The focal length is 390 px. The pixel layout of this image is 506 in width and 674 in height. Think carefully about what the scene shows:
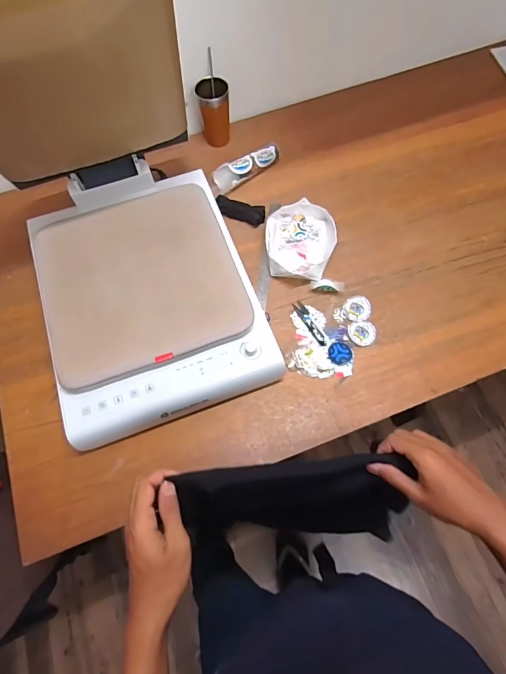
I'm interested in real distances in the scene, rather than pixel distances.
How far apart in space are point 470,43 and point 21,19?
1.467 meters

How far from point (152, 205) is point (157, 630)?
28.27 inches

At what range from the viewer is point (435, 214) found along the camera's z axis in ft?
3.024

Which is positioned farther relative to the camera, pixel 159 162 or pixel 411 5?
pixel 411 5

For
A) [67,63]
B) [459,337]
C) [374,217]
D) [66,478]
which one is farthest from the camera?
[374,217]

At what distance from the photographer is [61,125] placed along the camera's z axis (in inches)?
29.83

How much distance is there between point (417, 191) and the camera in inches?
38.24

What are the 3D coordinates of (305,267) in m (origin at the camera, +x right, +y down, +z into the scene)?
(0.123, -0.162, 0.902)

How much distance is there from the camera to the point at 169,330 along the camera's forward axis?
2.446 feet

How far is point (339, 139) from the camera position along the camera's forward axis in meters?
1.083

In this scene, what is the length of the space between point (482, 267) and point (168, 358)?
74.1 centimetres

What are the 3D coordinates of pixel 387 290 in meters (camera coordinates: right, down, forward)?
(0.306, -0.105, 0.885)

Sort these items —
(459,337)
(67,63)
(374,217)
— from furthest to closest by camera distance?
1. (374,217)
2. (459,337)
3. (67,63)

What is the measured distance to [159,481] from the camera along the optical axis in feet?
1.401

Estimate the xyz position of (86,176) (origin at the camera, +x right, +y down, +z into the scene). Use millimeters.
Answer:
(-385, -371, 900)

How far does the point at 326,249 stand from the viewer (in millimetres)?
910

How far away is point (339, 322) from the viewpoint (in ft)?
2.797

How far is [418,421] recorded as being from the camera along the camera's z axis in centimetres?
142.1

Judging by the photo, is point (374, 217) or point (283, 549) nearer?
point (374, 217)

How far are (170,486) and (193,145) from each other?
955 millimetres

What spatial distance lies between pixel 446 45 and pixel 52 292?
1545 millimetres

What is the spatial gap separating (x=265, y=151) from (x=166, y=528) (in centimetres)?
90.1
